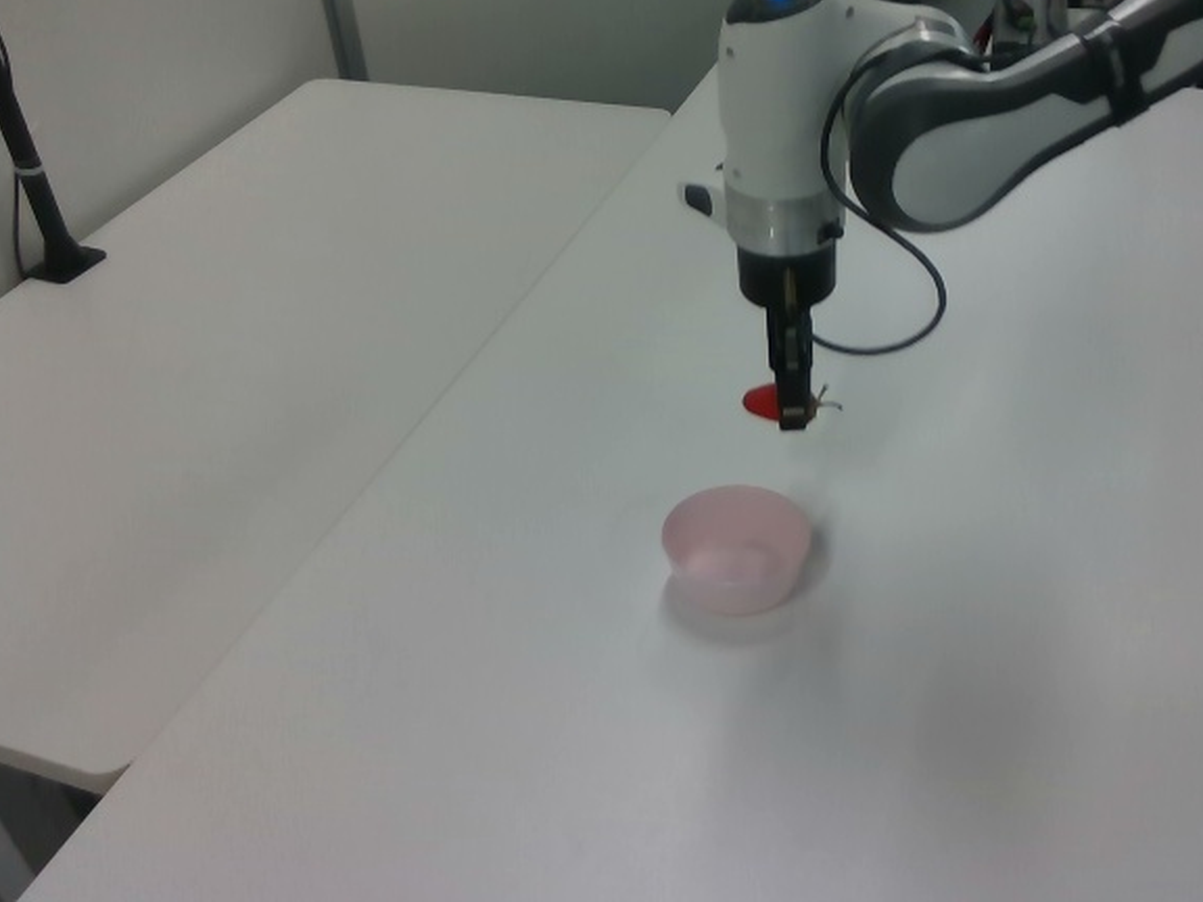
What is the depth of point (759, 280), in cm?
93.2
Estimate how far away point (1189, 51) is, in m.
0.745
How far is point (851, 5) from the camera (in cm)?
81.6
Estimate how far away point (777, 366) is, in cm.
94.1
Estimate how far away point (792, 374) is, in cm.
94.5
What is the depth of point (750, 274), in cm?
93.6
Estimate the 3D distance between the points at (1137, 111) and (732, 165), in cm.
26.3
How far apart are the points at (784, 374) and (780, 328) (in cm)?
3.5
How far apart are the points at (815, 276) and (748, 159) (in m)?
0.110
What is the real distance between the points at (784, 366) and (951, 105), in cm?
25.3
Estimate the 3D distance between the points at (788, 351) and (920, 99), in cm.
24.5
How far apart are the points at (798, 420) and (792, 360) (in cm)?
8.7
